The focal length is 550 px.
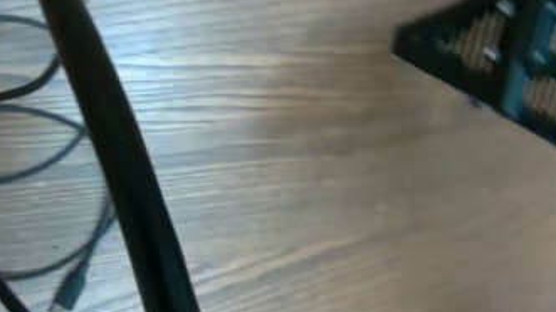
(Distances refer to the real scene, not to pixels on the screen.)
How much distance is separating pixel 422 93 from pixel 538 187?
170 millimetres

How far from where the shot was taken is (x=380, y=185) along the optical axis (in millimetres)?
490

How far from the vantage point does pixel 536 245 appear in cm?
57.1

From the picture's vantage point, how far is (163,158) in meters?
0.411

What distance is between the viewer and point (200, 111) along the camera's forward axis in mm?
419

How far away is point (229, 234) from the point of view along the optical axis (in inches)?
17.21

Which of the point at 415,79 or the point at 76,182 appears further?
the point at 415,79

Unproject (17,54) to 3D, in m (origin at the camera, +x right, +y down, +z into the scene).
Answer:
(-0.178, -0.070, 0.364)

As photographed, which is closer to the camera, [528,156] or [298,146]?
[298,146]

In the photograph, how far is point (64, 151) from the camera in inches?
15.00

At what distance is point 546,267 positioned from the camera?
58.0 centimetres

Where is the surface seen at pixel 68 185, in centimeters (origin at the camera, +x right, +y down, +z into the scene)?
(-15.2, 2.1, 38.4)

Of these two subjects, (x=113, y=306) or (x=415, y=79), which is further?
(x=415, y=79)

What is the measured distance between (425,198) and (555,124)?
0.833ft

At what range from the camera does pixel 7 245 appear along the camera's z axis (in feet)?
1.214

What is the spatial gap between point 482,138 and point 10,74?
1.347 ft

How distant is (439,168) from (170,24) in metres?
0.274

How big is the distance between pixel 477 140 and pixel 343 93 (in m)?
0.150

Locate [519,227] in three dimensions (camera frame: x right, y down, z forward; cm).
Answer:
(23.9, 7.2, 56.0)

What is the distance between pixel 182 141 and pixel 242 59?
8.0cm

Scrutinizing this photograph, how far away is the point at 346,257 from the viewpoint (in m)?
0.483

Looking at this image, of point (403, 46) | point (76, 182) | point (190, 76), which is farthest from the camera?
point (190, 76)

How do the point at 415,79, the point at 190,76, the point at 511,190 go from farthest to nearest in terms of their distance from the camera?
the point at 511,190 → the point at 415,79 → the point at 190,76
